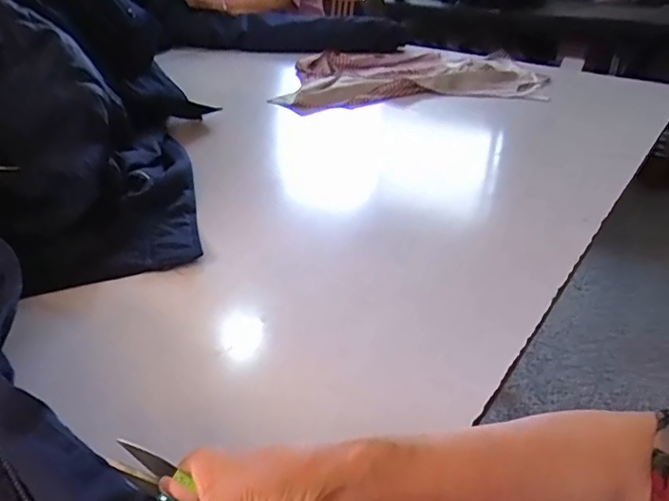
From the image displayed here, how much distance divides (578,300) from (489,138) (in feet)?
2.318

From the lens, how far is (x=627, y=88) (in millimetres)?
1610

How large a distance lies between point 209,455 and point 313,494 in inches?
2.56

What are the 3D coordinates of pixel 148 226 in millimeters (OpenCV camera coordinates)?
(-231, -30, 673)

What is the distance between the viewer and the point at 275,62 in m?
1.785

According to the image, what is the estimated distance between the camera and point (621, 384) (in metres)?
1.578

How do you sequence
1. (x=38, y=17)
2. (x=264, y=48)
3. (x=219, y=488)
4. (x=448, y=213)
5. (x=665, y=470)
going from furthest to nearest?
(x=448, y=213), (x=264, y=48), (x=38, y=17), (x=665, y=470), (x=219, y=488)

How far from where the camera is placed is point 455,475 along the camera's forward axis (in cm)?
31.7

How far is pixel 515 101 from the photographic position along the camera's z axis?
1365 mm

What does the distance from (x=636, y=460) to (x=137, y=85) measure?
0.943m

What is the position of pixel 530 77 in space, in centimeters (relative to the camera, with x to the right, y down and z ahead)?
(55.7, -49.3, 153.5)

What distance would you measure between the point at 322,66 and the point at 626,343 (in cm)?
128.1

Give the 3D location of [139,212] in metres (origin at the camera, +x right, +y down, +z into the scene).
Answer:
(-0.243, -0.048, 0.672)

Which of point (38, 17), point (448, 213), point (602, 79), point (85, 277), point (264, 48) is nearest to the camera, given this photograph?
point (85, 277)

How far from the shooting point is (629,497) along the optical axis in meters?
0.334

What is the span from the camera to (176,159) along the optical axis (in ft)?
2.631

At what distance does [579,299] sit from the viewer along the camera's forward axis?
6.352 feet

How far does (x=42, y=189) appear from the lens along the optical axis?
0.593m

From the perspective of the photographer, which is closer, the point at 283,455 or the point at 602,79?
the point at 283,455

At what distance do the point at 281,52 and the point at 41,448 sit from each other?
5.354 feet

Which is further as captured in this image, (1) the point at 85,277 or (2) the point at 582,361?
(2) the point at 582,361

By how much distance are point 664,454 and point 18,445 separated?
0.376 metres
